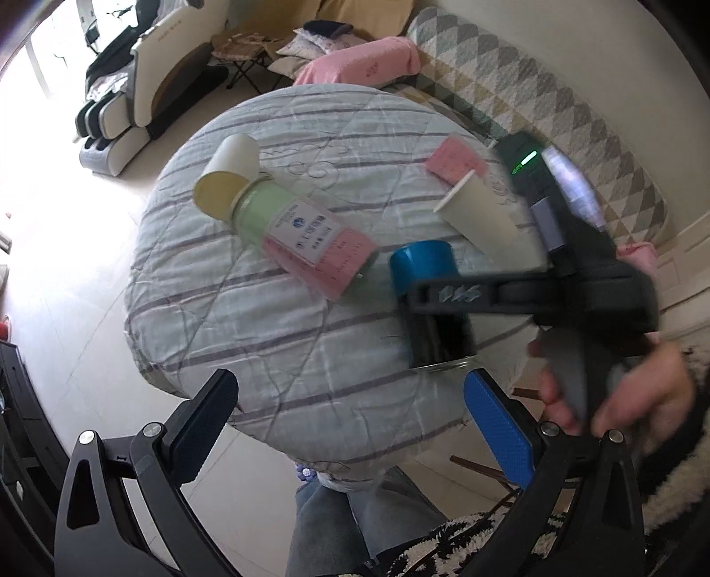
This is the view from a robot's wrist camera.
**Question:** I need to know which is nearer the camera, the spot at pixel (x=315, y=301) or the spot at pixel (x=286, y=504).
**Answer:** spot at pixel (x=315, y=301)

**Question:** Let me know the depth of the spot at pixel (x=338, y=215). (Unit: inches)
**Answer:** 11.9

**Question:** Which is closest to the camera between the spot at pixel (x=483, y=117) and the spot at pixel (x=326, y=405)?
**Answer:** spot at pixel (x=326, y=405)

